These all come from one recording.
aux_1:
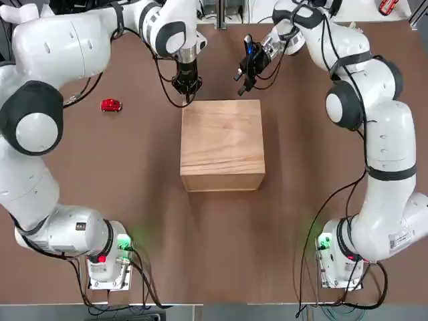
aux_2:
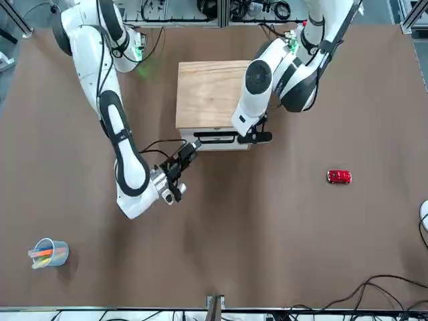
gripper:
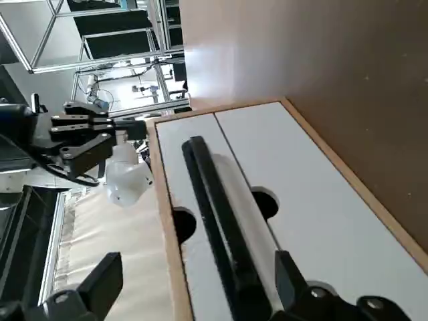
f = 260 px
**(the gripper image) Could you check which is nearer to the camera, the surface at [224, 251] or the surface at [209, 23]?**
the surface at [224, 251]

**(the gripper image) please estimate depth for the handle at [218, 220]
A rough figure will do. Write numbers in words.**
twenty-two centimetres

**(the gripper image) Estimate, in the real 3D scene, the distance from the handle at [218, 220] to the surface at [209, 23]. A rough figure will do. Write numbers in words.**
sixty-six centimetres

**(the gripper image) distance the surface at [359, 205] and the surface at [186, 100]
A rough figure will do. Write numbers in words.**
one hundred forty-three centimetres

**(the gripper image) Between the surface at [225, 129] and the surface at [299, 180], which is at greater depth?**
the surface at [225, 129]

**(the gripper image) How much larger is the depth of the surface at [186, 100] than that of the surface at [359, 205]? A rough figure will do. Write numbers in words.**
one hundred thirty-four centimetres

